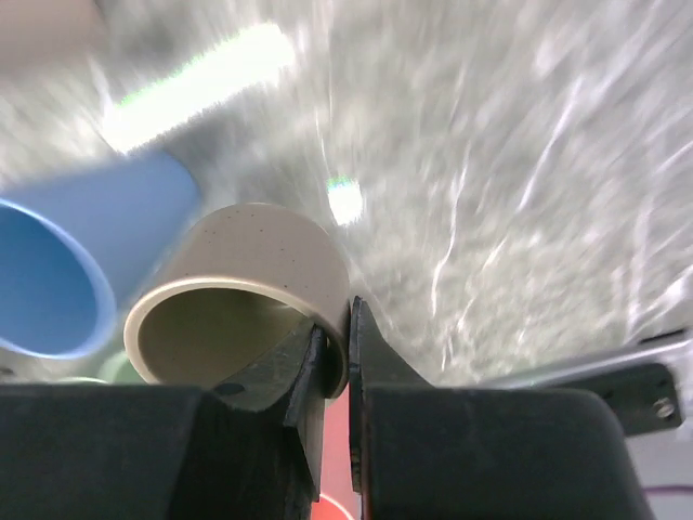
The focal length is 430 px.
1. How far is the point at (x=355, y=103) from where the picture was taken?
0.262 m
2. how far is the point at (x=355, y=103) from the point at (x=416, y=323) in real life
0.171 m
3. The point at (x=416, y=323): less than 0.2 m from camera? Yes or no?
no
